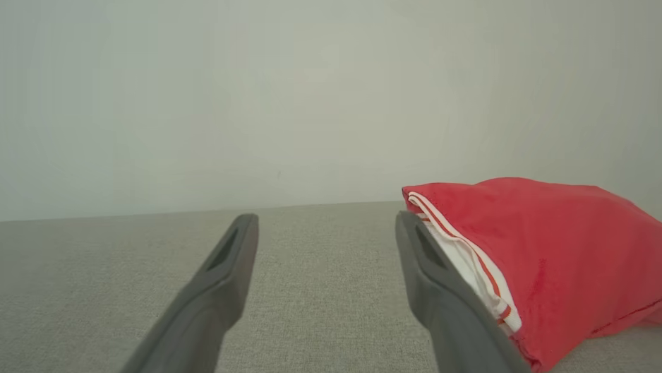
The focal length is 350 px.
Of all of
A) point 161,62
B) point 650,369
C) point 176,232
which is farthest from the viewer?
point 161,62

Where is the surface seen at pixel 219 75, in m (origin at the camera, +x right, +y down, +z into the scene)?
(-0.183, -0.182, 0.589)

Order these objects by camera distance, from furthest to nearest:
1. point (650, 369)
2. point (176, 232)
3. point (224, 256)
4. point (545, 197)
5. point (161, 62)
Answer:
1. point (161, 62)
2. point (176, 232)
3. point (545, 197)
4. point (650, 369)
5. point (224, 256)

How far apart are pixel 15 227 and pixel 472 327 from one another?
626mm

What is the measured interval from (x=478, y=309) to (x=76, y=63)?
730mm

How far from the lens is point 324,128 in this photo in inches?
23.94

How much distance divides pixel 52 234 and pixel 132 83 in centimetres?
28.2

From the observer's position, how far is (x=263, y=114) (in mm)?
606

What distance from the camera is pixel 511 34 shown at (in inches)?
21.58

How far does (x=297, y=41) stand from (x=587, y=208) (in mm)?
462

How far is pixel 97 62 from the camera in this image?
59.1 cm

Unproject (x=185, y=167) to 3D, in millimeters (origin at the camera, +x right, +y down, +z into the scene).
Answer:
(-265, -34, 643)

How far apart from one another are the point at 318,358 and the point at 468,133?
48.9 cm

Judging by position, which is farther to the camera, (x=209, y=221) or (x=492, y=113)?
(x=492, y=113)

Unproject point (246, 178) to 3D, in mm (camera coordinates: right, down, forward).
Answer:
(-155, -15, 644)

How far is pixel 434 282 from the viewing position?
8.2 cm

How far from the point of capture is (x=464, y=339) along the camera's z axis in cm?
6.7

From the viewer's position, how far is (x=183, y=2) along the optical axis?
21.90 inches

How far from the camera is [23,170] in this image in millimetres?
655

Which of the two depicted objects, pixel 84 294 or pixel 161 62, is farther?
pixel 161 62

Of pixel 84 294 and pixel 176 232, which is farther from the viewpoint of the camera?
pixel 176 232

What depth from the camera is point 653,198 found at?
62.3 cm

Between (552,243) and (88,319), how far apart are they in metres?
0.383
